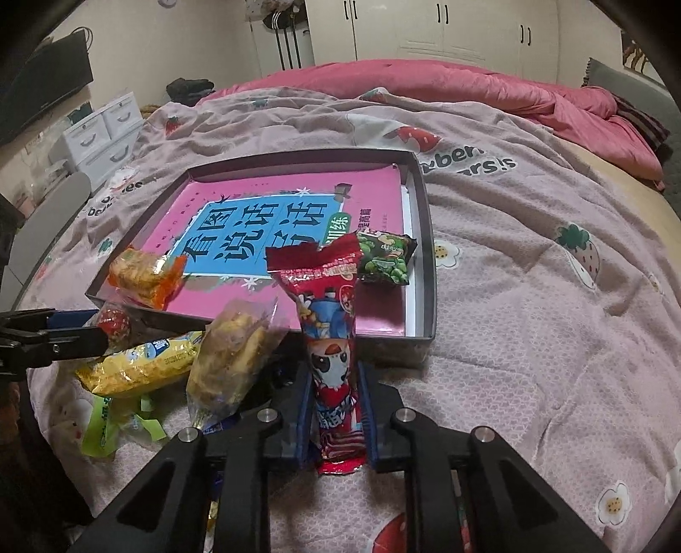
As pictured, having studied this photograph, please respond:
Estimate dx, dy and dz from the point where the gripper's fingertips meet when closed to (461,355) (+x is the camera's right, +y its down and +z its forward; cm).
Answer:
(7.0, -0.3, 0.6)

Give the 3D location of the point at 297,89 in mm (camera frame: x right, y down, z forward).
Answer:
(-95, -497, 473)

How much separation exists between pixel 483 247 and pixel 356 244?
14.6cm

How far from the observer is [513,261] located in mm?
181

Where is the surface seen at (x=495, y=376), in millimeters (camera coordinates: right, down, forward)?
(84, 42, 117)

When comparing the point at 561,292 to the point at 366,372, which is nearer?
the point at 366,372

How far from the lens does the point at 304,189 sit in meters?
0.261

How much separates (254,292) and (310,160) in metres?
0.185

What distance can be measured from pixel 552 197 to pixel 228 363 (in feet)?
1.017

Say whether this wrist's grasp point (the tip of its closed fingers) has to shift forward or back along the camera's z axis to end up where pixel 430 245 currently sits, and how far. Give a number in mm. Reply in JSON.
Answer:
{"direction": "forward", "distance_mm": 29}

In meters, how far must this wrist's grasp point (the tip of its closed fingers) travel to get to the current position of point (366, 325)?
0.039

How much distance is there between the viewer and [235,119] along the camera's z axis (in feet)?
1.413

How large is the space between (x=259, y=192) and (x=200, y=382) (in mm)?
236

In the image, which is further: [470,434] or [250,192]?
[250,192]

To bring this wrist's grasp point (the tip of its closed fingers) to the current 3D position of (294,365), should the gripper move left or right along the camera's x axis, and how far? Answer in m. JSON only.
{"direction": "left", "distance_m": 0.025}

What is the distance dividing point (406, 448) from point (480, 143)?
0.399 meters

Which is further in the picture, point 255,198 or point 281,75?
point 281,75

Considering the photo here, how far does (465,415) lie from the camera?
0.350 feet

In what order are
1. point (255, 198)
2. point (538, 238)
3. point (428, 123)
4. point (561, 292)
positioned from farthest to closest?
point (428, 123), point (255, 198), point (538, 238), point (561, 292)

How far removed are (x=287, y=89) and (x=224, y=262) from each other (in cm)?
53.2

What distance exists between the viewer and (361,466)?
0.110m

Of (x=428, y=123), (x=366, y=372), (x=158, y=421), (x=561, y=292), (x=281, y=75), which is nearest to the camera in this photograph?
(x=366, y=372)

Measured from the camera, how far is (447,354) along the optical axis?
0.140m

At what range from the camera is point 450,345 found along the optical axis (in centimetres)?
14.2

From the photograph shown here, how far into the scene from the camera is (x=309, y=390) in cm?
9.4

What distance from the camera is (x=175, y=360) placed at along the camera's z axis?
0.415 ft

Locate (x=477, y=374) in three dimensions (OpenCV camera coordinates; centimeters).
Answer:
(7.6, 4.2, 12.3)
